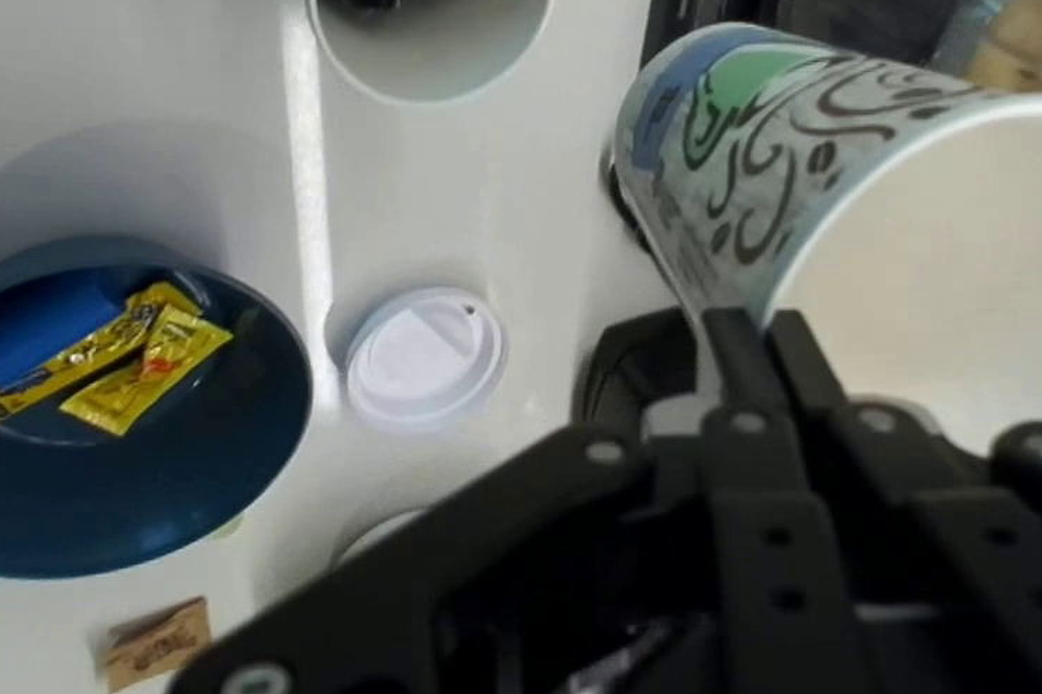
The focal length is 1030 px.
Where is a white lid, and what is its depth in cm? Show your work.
Position in the image: (425, 356)
Edges: (349, 399), (493, 315)
Size in the image = √((493 − 349)² + (399 − 315)²) = 167 px
Real size ≈ 9.2 cm
Depth = focal length × real size / size in the image = 1030 × 9.2 / 167 = 56.7 cm
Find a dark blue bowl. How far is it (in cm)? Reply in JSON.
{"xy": [75, 514], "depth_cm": 47.7}
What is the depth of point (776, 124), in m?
0.180
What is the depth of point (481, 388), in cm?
61.0
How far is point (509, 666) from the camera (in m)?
0.104
